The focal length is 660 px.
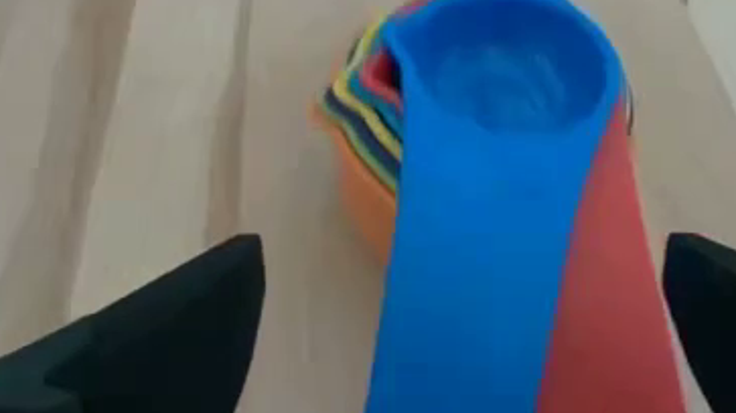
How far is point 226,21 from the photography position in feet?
0.85

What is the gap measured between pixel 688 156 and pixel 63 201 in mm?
213

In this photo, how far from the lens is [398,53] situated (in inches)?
6.19

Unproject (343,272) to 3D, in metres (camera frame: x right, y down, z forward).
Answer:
(-0.007, 0.020, 0.205)

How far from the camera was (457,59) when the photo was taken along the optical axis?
0.16m

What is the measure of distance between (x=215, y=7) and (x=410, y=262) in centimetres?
17.7

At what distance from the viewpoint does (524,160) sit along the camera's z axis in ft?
0.45

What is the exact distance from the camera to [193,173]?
222 mm

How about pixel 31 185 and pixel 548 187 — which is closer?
pixel 548 187

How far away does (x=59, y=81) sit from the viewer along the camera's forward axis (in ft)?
0.79

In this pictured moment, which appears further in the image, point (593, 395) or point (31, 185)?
point (31, 185)

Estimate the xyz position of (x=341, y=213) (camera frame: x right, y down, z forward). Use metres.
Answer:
(-0.008, 0.002, 0.216)

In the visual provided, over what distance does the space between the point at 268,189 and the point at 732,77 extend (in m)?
0.18

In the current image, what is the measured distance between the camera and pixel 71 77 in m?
0.24

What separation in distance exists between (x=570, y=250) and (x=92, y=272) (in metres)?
0.14

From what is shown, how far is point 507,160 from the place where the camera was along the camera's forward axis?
137 millimetres

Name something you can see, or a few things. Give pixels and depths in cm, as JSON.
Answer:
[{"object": "red handle", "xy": [615, 367], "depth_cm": 12.6}, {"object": "measuring cups", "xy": [487, 164], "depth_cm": 13.7}]

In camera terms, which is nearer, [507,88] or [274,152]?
[507,88]
